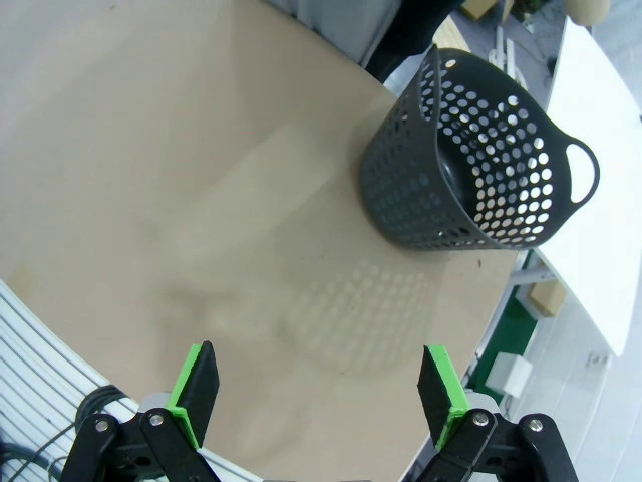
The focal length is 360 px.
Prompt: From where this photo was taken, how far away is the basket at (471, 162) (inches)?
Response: Around 21.3 inches.

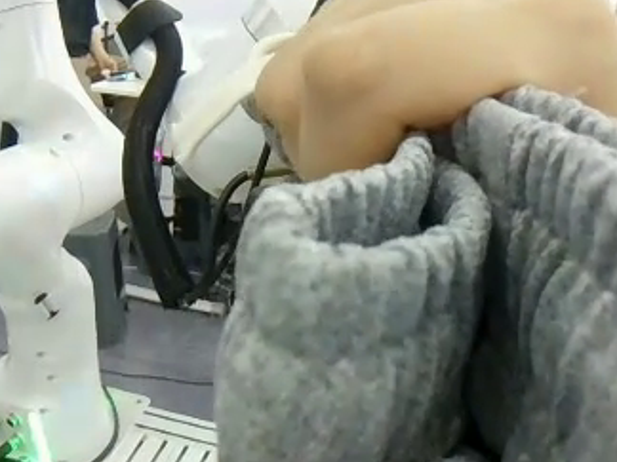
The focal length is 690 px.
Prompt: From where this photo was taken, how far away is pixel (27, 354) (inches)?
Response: Around 29.0 inches.

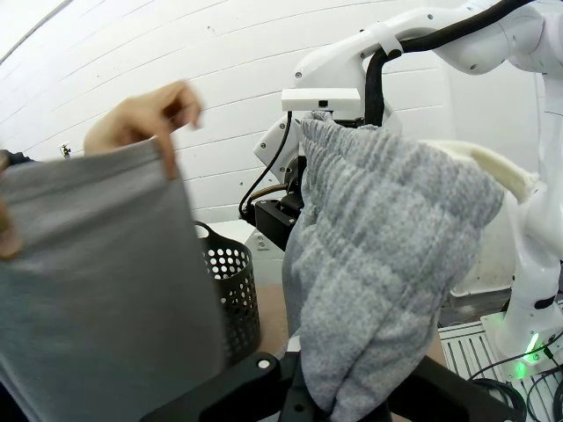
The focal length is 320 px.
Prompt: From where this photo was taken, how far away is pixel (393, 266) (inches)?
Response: Around 2.9 inches.

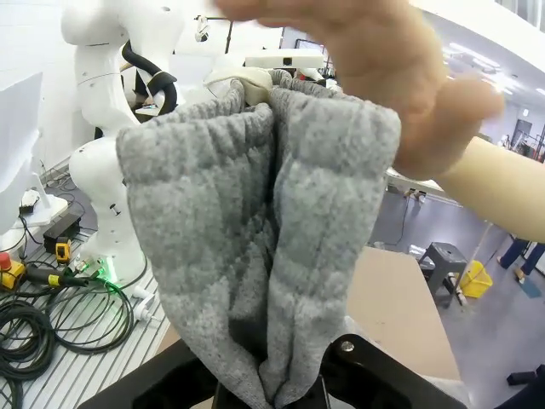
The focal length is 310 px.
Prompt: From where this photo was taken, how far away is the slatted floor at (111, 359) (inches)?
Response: Around 21.9 inches.

